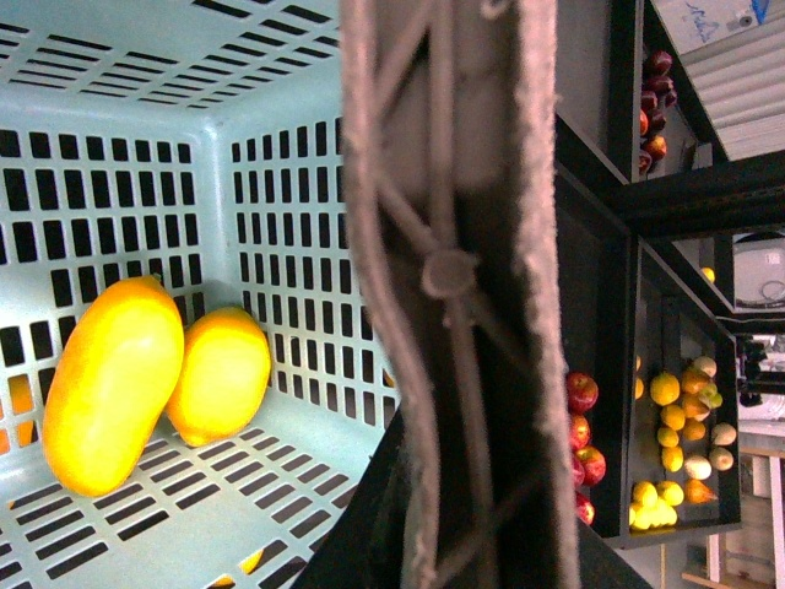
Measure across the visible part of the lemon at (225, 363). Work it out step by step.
Real size ~ 8.8 cm
Opposite edges: (204, 444), (240, 308)
Size in the image = sqrt((240 - 204)**2 + (444 - 308)**2) = 141 px
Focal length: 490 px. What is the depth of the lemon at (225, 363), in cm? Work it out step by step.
Depth = focal length * real size / size in the image = 490 * 8.8 / 141 = 30.6 cm
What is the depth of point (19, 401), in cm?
26.5
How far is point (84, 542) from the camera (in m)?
0.232
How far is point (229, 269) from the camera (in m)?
0.335
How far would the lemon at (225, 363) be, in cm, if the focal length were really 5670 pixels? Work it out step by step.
Depth = focal length * real size / size in the image = 5670 * 8.8 / 141 = 353.9 cm
